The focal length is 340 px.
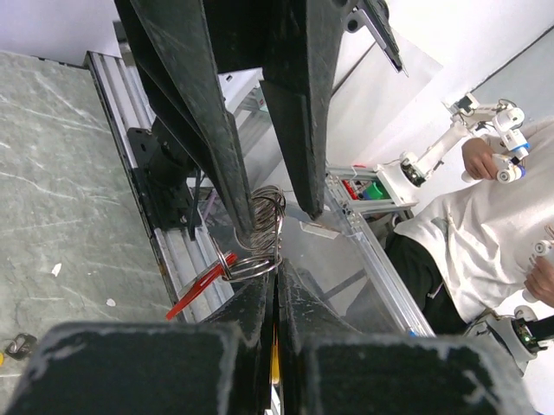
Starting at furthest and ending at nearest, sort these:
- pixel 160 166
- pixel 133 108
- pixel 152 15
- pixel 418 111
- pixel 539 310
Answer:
1. pixel 418 111
2. pixel 539 310
3. pixel 133 108
4. pixel 160 166
5. pixel 152 15

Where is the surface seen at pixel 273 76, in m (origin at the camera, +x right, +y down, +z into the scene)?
(-0.001, -0.049, 0.126)

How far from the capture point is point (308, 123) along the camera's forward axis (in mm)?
116

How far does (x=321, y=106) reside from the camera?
0.116m

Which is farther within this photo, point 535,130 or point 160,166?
point 535,130

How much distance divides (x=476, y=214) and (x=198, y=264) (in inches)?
33.56

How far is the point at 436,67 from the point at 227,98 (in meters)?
1.545

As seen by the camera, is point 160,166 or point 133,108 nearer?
point 160,166

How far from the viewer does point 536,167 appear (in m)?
0.907

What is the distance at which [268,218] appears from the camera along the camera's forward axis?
0.457 feet

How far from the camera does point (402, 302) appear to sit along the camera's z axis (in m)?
0.799

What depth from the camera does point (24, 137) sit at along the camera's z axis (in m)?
0.452

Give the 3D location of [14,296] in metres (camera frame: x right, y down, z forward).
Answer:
(-0.271, 0.090, 0.347)

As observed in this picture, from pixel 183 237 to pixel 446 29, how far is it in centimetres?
148.6

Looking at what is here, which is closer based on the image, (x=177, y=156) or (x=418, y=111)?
(x=177, y=156)

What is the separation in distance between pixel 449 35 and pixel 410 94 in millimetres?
322

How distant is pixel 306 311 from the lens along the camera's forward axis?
0.084 m

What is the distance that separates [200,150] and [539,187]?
105.1 centimetres

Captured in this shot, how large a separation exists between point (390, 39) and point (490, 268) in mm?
719

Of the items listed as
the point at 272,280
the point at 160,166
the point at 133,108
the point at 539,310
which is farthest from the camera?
the point at 539,310

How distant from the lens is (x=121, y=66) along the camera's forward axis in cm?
65.0

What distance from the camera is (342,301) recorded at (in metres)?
0.882

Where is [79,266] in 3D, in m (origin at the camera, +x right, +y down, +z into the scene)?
(-0.236, 0.068, 0.401)
